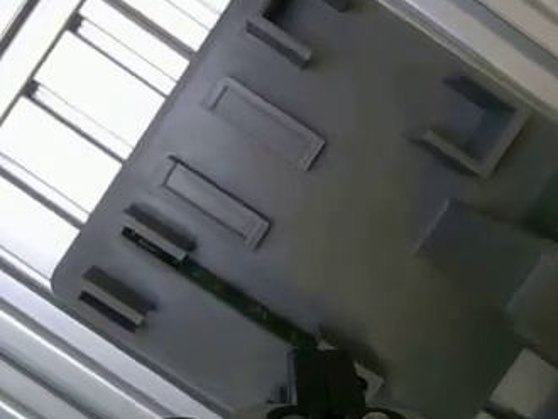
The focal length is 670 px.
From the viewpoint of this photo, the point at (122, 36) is 324 mm away.
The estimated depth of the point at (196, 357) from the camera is 335 mm.
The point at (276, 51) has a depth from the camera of 318 mm.
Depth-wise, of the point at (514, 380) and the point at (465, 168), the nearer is the point at (465, 168).
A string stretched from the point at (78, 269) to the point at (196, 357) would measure 73 mm.
